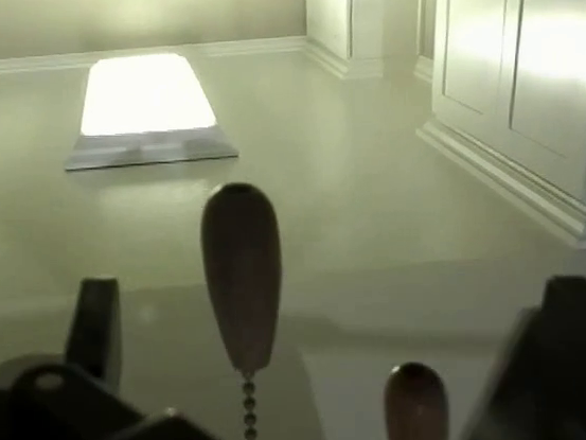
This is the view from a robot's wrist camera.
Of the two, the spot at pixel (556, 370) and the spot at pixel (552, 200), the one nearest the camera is the spot at pixel (556, 370).
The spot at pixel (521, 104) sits 2.32 m from the camera.
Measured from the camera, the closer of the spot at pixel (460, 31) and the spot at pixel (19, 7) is the spot at pixel (460, 31).
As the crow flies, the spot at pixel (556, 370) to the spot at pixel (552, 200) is 2.12 m.
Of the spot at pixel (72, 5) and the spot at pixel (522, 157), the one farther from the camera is the spot at pixel (72, 5).
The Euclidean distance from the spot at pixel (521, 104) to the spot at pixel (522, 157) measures 0.15 m.
